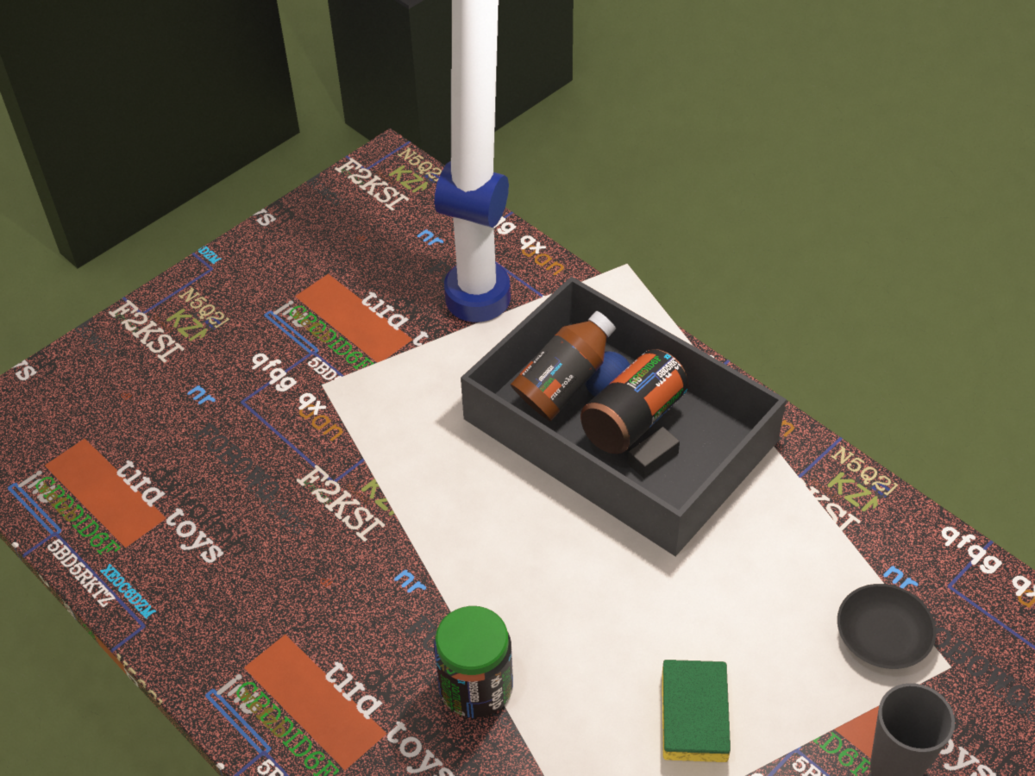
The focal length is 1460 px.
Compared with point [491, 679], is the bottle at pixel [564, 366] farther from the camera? yes
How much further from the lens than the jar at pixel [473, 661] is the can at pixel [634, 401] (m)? 0.21 m
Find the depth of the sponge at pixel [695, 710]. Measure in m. 1.41 m
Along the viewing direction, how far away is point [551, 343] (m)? 1.63 m
